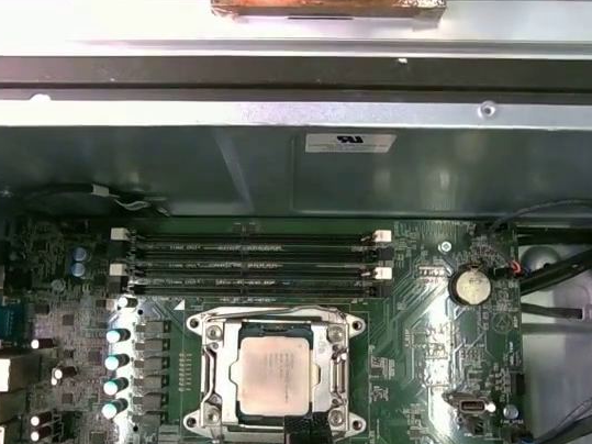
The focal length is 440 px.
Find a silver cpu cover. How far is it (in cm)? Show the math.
Location: (278, 375)
Edges: (202, 374), (348, 374)
Size in pixels = 348 - 202 = 146 px
Physical size: about 8.2 cm
Depth = focal length * physical size / size in pixels = 440 * 8.2 / 146 = 24.7 cm
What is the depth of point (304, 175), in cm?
18.4
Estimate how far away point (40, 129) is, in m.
0.114
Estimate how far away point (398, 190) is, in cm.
20.3
